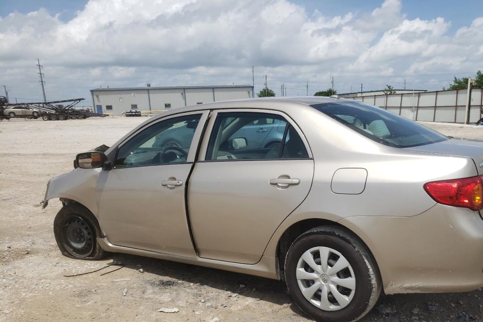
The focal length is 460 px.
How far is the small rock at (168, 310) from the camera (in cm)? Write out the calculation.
Edges: (158, 310), (179, 310)
Real size: about 17.6 cm
Size in pixels = 179 - 158 = 21 px
Distance from the camera = focal length * real size / size in pixels = 460 * 17.6 / 21 = 385.5 cm
